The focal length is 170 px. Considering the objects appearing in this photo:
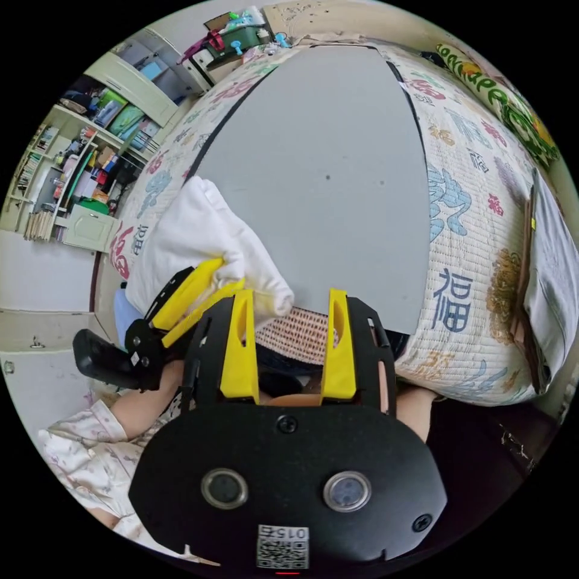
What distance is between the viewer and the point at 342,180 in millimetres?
249

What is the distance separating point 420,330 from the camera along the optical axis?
0.723 ft

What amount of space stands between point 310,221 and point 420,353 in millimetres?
293

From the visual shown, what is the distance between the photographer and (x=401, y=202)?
0.735ft

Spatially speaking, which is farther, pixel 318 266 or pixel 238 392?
pixel 318 266

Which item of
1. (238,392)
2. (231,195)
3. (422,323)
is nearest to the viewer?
(238,392)

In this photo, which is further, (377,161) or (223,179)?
(223,179)

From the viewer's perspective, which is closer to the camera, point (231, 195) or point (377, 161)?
point (377, 161)

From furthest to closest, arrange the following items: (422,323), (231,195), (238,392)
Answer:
(231,195) > (422,323) > (238,392)

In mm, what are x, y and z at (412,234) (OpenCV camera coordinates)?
(202, -96, 220)

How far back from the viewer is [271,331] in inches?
11.46

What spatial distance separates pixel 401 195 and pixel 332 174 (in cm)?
12.7

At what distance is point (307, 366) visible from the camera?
0.974ft

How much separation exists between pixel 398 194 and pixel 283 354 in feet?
1.139

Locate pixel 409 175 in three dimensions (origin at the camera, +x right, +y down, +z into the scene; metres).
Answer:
(0.223, -0.217, 0.215)

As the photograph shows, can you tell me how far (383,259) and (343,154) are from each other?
0.705 ft

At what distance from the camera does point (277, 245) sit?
27.9cm

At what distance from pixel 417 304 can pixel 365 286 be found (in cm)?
9.2

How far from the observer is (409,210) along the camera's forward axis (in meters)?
0.220

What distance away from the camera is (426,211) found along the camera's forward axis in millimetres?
212

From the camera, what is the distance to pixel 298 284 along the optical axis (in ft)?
0.885

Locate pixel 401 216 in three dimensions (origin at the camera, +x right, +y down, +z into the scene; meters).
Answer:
(0.189, -0.127, 0.225)

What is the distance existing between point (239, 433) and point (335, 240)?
26.5 centimetres
